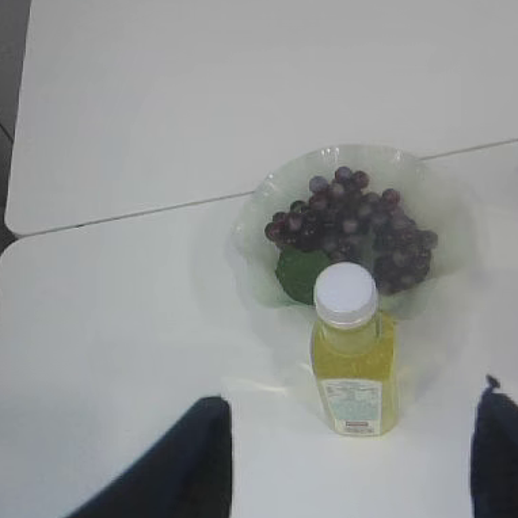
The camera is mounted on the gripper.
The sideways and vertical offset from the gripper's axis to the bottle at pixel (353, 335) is 0.5 centimeters right and 12.5 centimeters down.
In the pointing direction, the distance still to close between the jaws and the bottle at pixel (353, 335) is 28.7 centimeters.
